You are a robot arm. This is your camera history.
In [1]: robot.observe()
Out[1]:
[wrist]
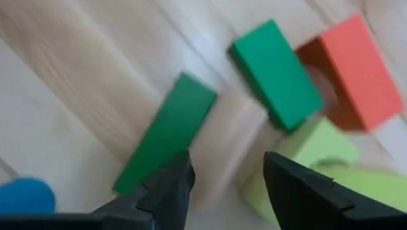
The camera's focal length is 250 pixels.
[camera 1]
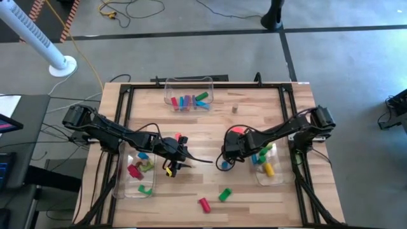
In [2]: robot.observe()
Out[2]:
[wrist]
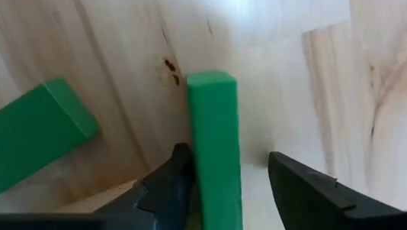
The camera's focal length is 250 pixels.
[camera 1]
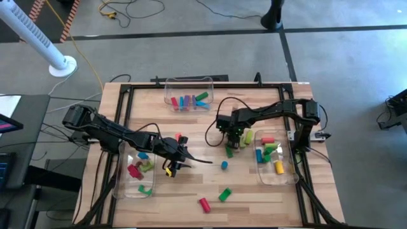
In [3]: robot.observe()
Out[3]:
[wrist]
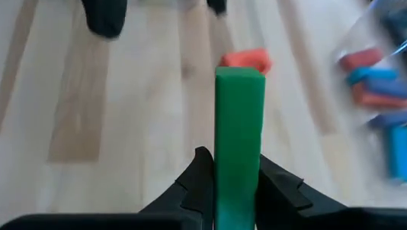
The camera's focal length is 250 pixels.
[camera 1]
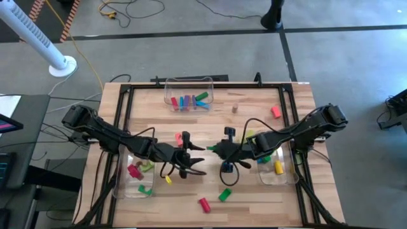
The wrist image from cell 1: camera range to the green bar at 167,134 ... 0.136 metres
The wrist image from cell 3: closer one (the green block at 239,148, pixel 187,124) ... the green block at 239,148
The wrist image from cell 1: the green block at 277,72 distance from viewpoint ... 0.141 metres
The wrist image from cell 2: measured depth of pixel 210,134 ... 0.079 metres
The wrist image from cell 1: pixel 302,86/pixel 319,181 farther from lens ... pixel 302,86
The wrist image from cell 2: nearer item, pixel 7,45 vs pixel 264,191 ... pixel 7,45
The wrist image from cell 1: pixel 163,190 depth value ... 0.070 metres
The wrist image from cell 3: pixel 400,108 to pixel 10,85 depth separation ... 0.088 metres
